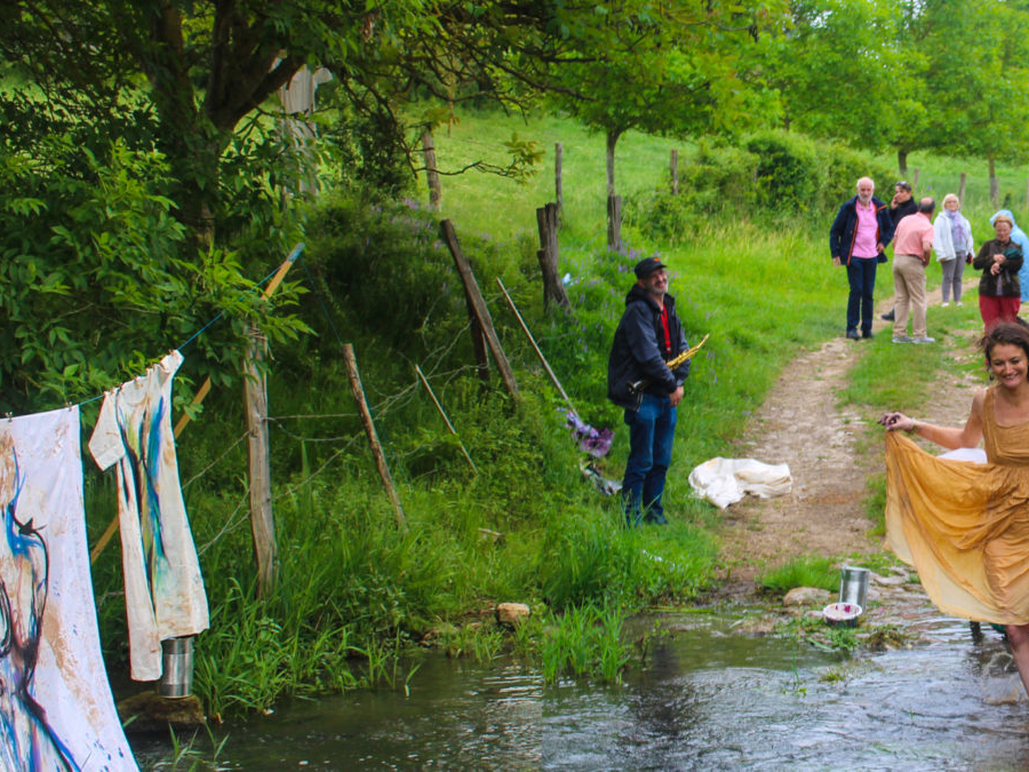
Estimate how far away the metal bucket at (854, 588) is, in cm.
718.4
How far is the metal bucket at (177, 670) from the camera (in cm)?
568.8
